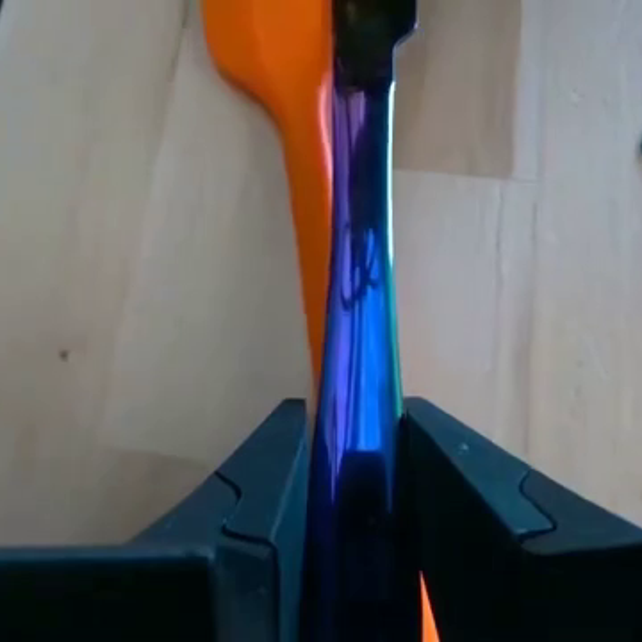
- Measuring in pixels up from the bottom edge of the photo, is the orange spatula at (284, 90) at a lesser height than the purple utensil at (357, 305)?
- no
- If paint floods the photo upward from the bottom, does the orange spatula at (284, 90) stay clear of it longer than the purple utensil at (357, 305)?
- yes
